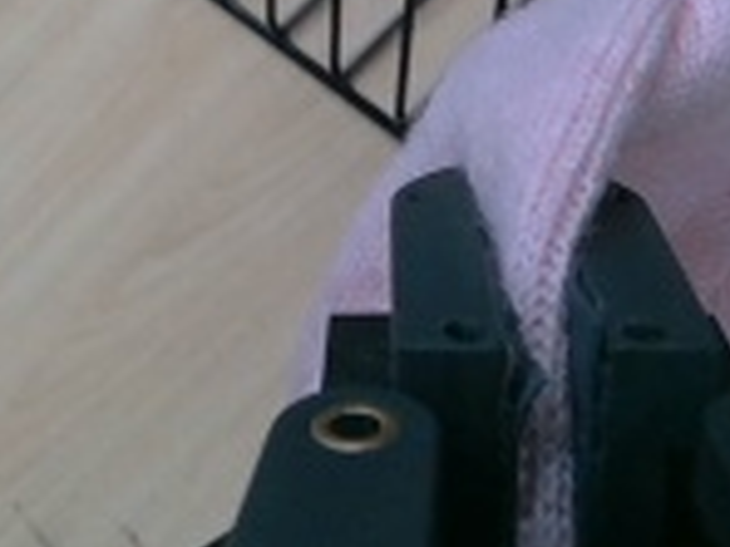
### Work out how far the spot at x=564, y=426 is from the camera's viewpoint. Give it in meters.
0.089

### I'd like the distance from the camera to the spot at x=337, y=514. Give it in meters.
0.064

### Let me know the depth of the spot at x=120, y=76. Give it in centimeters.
38.0

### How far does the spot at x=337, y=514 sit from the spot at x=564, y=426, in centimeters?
3.1

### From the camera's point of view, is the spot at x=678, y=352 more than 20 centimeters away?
No.

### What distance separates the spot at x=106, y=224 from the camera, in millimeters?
358

